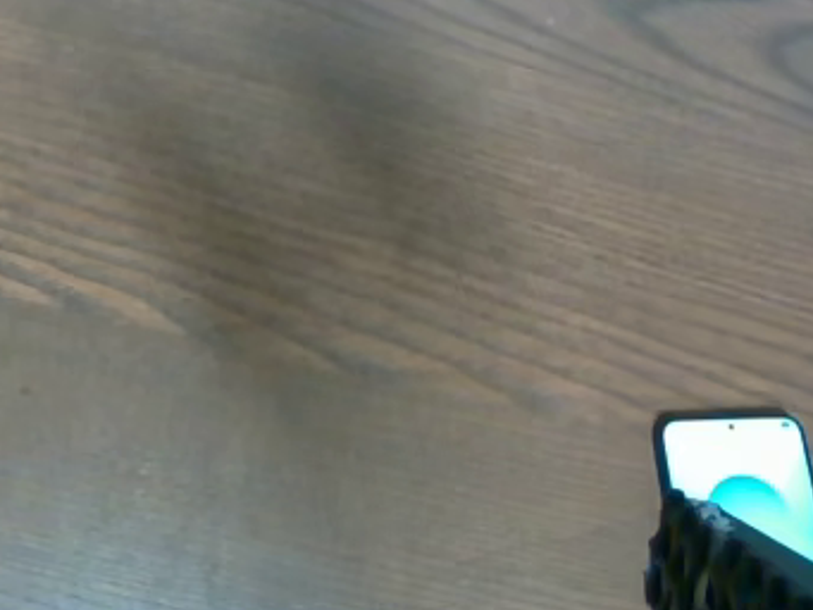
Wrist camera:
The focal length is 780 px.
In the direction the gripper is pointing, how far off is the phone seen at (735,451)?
224 millimeters
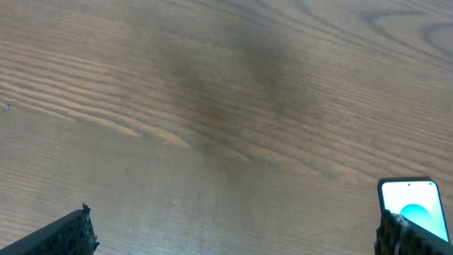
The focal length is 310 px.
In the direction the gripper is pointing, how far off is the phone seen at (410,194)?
223 millimeters
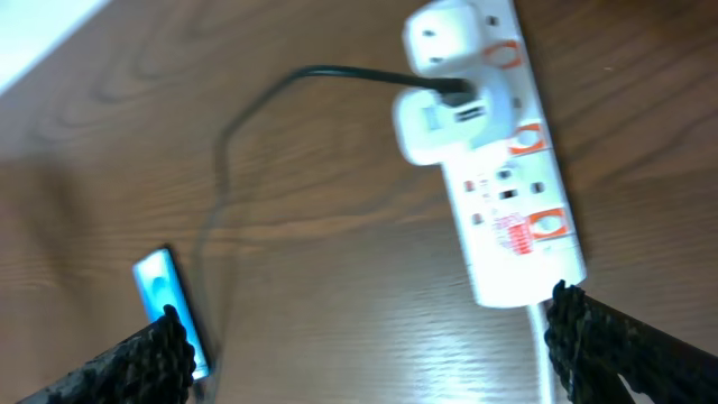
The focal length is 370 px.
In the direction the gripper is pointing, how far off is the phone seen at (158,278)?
282 millimeters
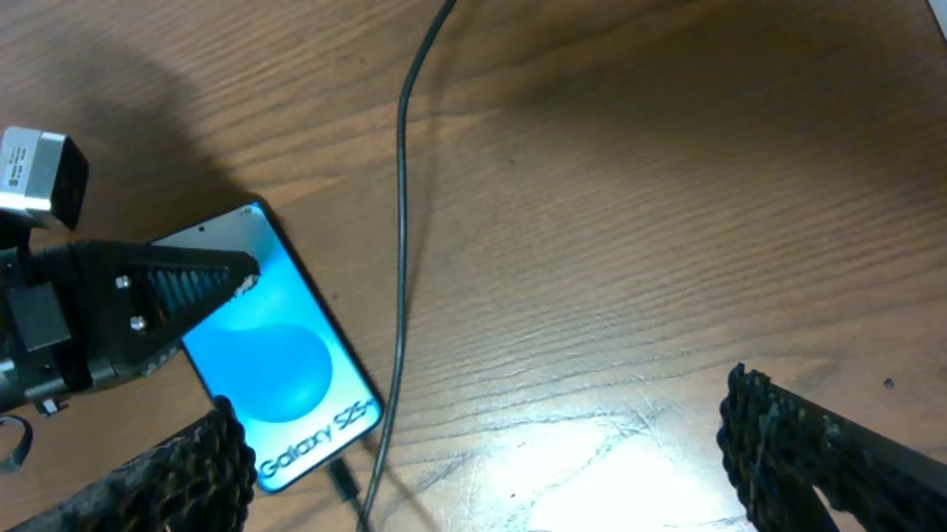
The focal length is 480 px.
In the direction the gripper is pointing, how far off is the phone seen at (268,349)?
167 millimeters
